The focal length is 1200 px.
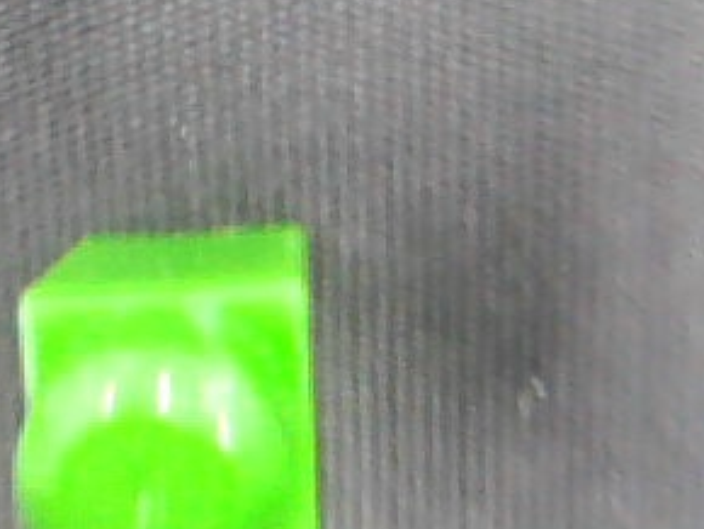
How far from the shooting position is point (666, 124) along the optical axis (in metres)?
0.159

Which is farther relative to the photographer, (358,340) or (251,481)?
(358,340)

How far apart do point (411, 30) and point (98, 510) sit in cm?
7.5

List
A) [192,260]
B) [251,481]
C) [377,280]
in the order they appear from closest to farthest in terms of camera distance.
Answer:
[251,481], [192,260], [377,280]

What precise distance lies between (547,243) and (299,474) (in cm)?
5.4

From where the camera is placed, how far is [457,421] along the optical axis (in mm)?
166

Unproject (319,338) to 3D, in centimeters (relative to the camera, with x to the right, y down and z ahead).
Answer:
(-0.4, 1.0, 16.3)

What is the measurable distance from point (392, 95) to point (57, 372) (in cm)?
5.8

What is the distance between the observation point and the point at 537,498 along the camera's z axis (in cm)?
16.8

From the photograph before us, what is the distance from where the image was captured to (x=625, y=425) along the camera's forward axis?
0.166 m

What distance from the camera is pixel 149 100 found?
157 millimetres

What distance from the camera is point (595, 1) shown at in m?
0.156

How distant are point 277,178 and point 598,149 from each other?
0.135 ft

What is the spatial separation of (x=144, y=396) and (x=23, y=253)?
2.08 inches

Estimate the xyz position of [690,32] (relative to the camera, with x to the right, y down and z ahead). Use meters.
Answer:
(0.041, -0.029, 0.157)

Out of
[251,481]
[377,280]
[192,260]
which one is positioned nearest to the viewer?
[251,481]

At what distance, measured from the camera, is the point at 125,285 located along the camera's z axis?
0.422 ft

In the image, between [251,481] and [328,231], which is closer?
[251,481]

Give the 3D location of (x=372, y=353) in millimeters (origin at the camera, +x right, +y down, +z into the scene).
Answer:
(3, 12, 164)

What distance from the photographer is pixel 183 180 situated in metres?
0.159

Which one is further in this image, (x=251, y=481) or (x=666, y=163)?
(x=666, y=163)

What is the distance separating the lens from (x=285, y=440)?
124mm
